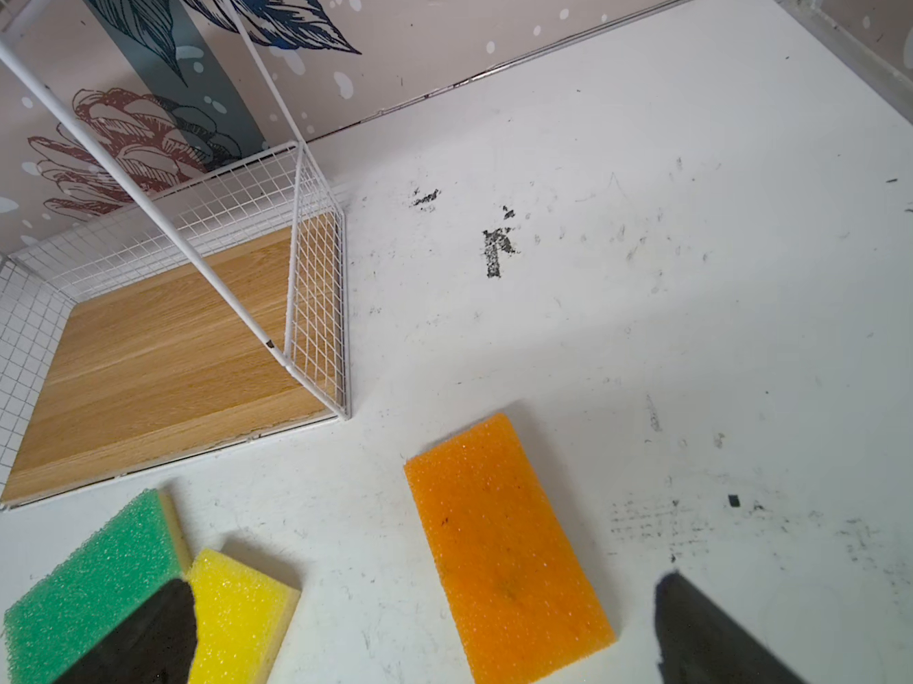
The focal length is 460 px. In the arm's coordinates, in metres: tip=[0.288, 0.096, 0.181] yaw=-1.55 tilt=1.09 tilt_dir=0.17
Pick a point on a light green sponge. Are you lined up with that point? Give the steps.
Light green sponge: pixel (80, 602)
Where the gripper would land if lowered straight down: (513, 640)
Offset right in the picture ≈ -0.270 m
Offset up in the picture ≈ 0.025 m
Picture right, in the arm's axes = (cos(yaw), sin(yaw)) = (cos(-1.55), sin(-1.55)) = (0.021, -1.000)
Picture up, in the arm's axes = (-sin(yaw), cos(yaw)) = (1.000, 0.021)
Move = offset right × picture right + offset up × picture up = -0.270 × (0.021, -1.000) + 0.025 × (1.000, 0.021) = (0.019, 0.271) m
New position = tip + move = (0.288, 0.096) + (0.019, 0.271) = (0.307, 0.367) m
Distance to move = √(0.019² + 0.271²) = 0.272 m
Lined up (within 0.02 m)? 0.272 ≥ 0.02, so no
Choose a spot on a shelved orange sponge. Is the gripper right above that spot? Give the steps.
Shelved orange sponge: pixel (524, 604)
Where the gripper would land if lowered straight down: (513, 640)
Offset right in the picture ≈ 0.007 m
Offset up in the picture ≈ 0.014 m
Picture right, in the arm's axes = (cos(yaw), sin(yaw)) = (cos(-1.55), sin(-1.55)) = (0.021, -1.000)
Picture up, in the arm's axes = (-sin(yaw), cos(yaw)) = (1.000, 0.021)
Move = offset right × picture right + offset up × picture up = 0.007 × (0.021, -1.000) + 0.014 × (1.000, 0.021) = (0.014, -0.007) m
New position = tip + move = (0.288, 0.096) + (0.014, -0.007) = (0.302, 0.089) m
Distance to move = √(0.014² + (-0.007)²) = 0.016 m
Lined up (within 0.02 m)? 0.016 < 0.02, so yes
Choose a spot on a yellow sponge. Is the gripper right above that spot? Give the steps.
Yellow sponge: pixel (245, 604)
Where the gripper would land if lowered straight down: (513, 640)
Offset right in the picture ≈ -0.148 m
Offset up in the picture ≈ 0.019 m
Picture right, in the arm's axes = (cos(yaw), sin(yaw)) = (cos(-1.55), sin(-1.55)) = (0.021, -1.000)
Picture up, in the arm's axes = (-sin(yaw), cos(yaw)) = (1.000, 0.021)
Move = offset right × picture right + offset up × picture up = -0.148 × (0.021, -1.000) + 0.019 × (1.000, 0.021) = (0.016, 0.148) m
New position = tip + move = (0.288, 0.096) + (0.016, 0.148) = (0.304, 0.244) m
Distance to move = √(0.016² + 0.148²) = 0.149 m
Lined up (within 0.02 m)? 0.149 ≥ 0.02, so no
